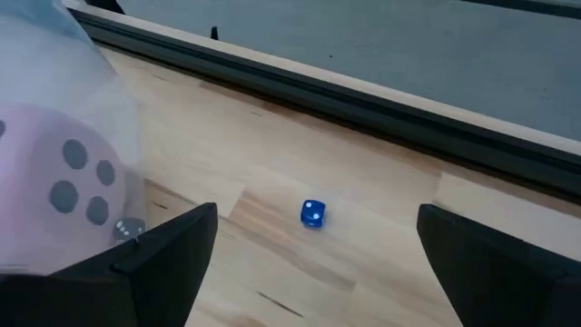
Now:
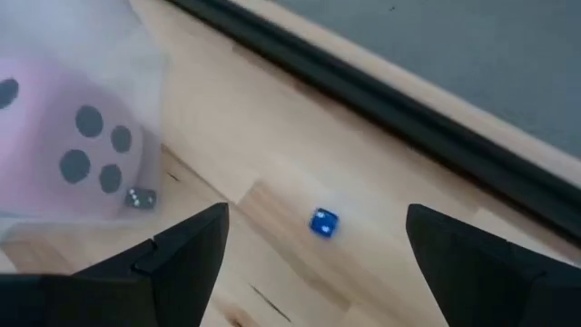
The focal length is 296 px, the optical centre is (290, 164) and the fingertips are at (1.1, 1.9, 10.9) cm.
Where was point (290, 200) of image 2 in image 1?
[277, 201]
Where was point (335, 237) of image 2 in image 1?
[326, 224]
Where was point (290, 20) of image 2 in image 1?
[252, 54]
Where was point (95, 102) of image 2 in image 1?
[79, 136]
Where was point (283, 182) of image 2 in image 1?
[267, 187]
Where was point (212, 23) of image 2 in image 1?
[180, 66]
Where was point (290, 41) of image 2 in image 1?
[255, 67]
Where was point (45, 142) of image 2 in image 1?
[35, 172]
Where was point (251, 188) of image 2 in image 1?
[237, 200]
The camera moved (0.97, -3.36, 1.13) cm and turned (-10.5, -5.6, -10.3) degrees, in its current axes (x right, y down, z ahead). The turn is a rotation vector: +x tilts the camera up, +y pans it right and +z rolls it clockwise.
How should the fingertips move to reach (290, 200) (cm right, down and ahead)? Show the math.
In image 1: (277, 201)
Lens distortion: small
Without the rotation = (277, 201) rotated by (10.5, 5.6, 10.3) degrees = (304, 146)
Shift in y = 146 - 200 = -54 px
Pixels from centre = 146 - 164 = -18 px
Depth = (focal length * move down - pixels from centre * move ahead) / shift = (296 * (-3.36) - (-18) * 1.13) / (-54) = (-994.56 - (-20.34)) / (-54) = -974.22 / (-54) = 18.0 cm
Right of the camera = (x - centre x) * depth / focal length = (290 - 290) * 18.0 / 296 = 0.0 cm
Down from the camera = (y - centre y) * depth / focal length = (200 - 164) * 18.0 / 296 = 2.2 cm
Offset = (right, down, depth) - fingertips = (0.0, 2.2, 18.0) - (1.1, 1.9, 10.9) = (-1.1, 0.3, 7.1) cm
Between the fingers? no
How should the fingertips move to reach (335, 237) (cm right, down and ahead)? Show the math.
In image 1: (326, 224)
Lens distortion: small
Without the rotation = (326, 224) rotated by (10.5, 5.6, 10.3) degrees = (348, 178)
Shift in y = 178 - 237 = -59 px
Pixels from centre = 178 - 164 = 14 px
Depth = (focal length * move down - pixels from centre * move ahead) / shift = (296 * (-3.36) - 14 * 1.13) / (-59) = (-994.56 - 15.82) / (-59) = -1010.38 / (-59) = 17.1 cm
Right of the camera = (x - centre x) * depth / focal length = (335 - 290) * 17.1 / 296 = 2.6 cm
Down from the camera = (y - centre y) * depth / focal length = (237 - 164) * 17.1 / 296 = 4.2 cm
Offset = (right, down, depth) - fingertips = (2.6, 4.2, 17.1) - (1.1, 1.9, 10.9) = (1.5, 2.3, 6.2) cm
Between the fingers? no
